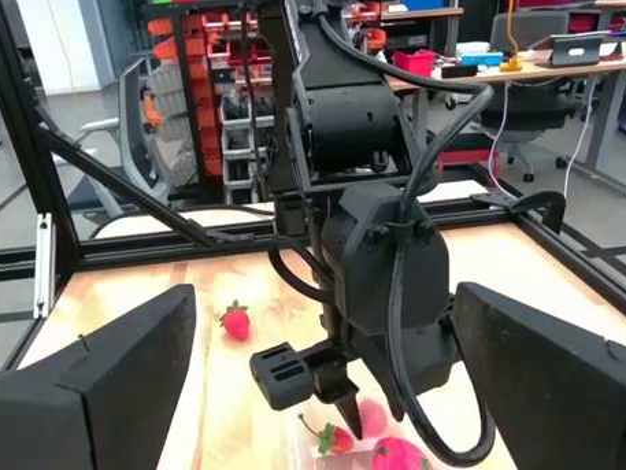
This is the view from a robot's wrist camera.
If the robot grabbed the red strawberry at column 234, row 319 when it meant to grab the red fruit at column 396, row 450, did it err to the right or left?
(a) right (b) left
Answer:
b
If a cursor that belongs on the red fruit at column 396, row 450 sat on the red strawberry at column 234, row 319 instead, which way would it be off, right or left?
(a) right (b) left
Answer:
b
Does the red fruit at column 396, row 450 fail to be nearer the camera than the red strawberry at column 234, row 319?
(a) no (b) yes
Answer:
a
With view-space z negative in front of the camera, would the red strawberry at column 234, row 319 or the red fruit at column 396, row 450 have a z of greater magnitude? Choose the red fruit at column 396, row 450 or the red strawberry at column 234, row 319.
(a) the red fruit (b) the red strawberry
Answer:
b
